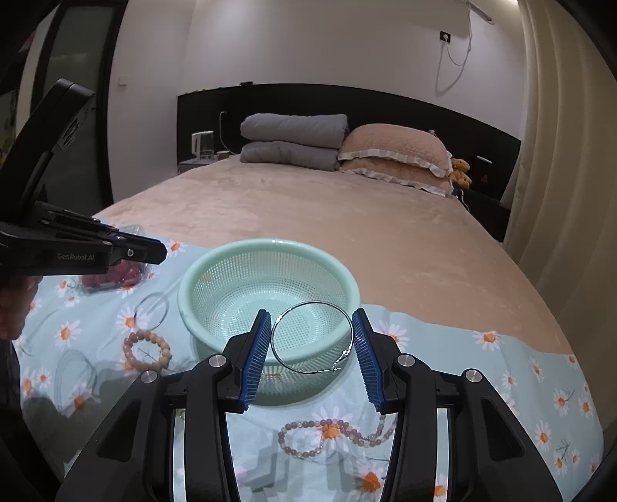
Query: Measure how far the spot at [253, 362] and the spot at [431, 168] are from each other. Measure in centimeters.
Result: 135.5
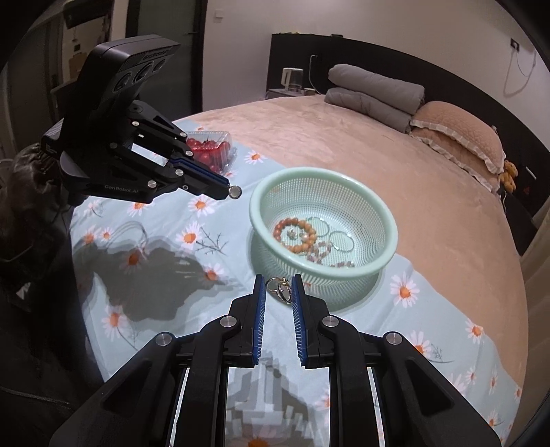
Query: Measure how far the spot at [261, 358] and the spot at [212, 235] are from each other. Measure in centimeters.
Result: 19.8
